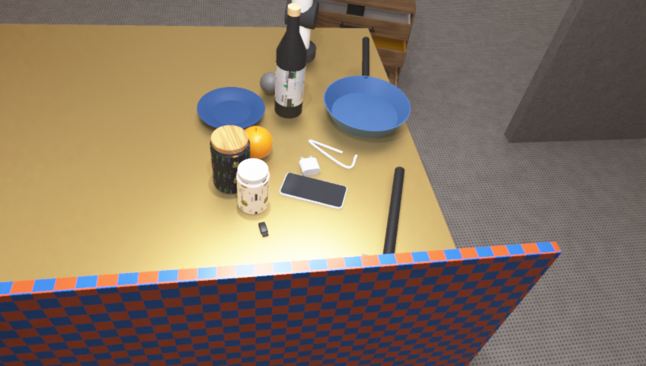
What's the 3D distance the ball at <268, 82> to the pan at <366, 102>?
~0.28 m
How much farther from the camera is point <545, 240> than the pan at <366, 102>?
~0.75 m
So how far away from us is point <233, 101> in this picture?
~1.30 m
Tell me the distance between the camera and the ball at <268, 82>.
~1.31 m
The jar at <253, 186> — depth?
~0.98 m
Which is the closer of the two, point <354, 110> or point <233, 149>?
Point <233, 149>
In the actual world, the jar at <253, 186> is how far from the phone at <313, 191>?
~0.18 m
Depth estimate for point <301, 94>, please.
~1.25 m
